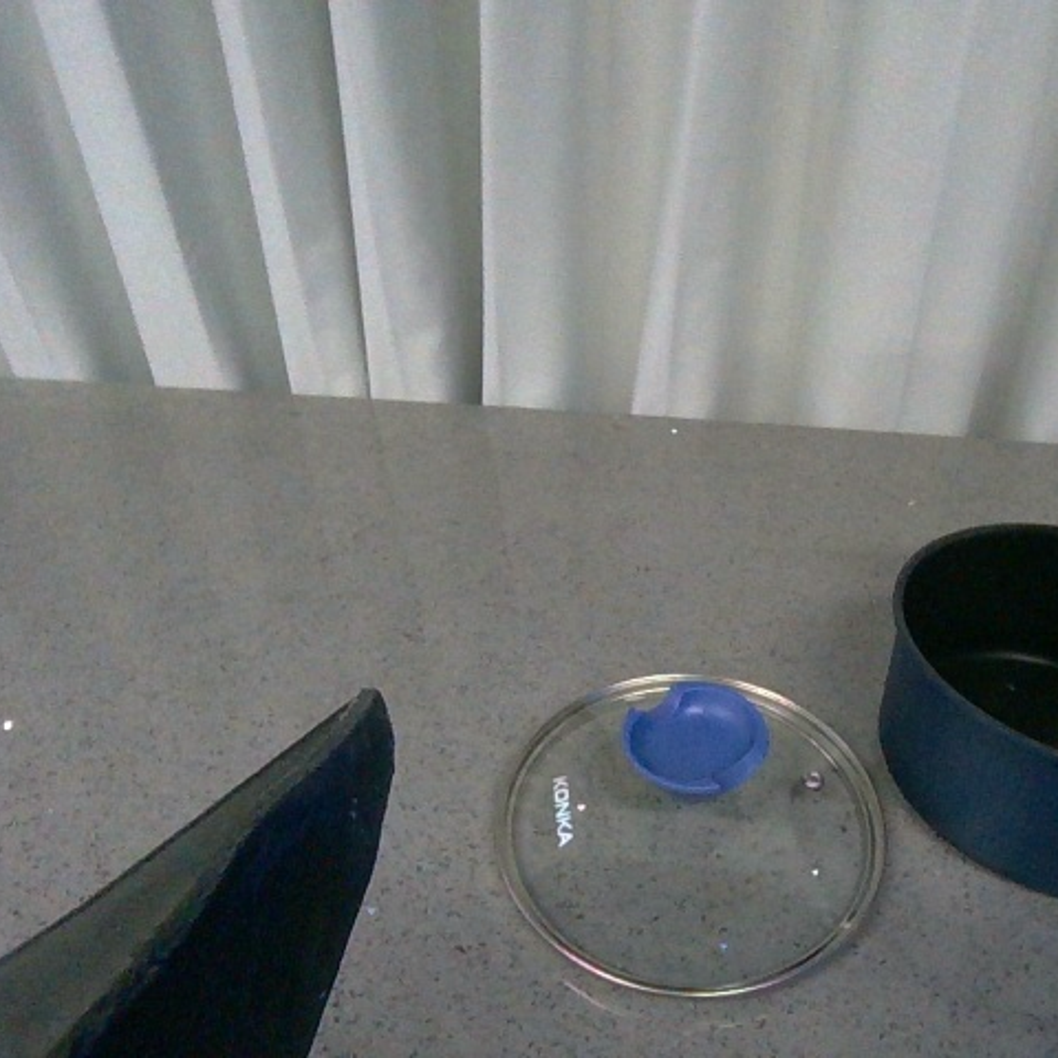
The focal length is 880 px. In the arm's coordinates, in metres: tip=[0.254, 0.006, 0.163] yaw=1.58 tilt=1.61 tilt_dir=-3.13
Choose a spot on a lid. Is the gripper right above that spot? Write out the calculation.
Lid: pixel (693, 825)
Going straight down, the gripper lands: below the image
Gap right in the image ≈ 0.015 m
Gap up in the image ≈ 0.204 m
Image right, in the arm's axes = (cos(yaw), sin(yaw)) = (cos(1.58), sin(1.58)) = (-0.009, 1.000)
Image up, in the arm's axes = (-sin(yaw), cos(yaw)) = (-1.000, -0.009)
Move = gap right · image right + gap up · image up = 0.015 · (-0.009, 1.000) + 0.204 · (-1.000, -0.009) = (-0.204, 0.013) m
New position = tip + move = (0.254, 0.006) + (-0.204, 0.013) = (0.050, 0.019) m
Length of the move = √((-0.204)² + 0.013²) = 0.204 m
Lined up (within 0.02 m)? 0.204 ≥ 0.02, so no
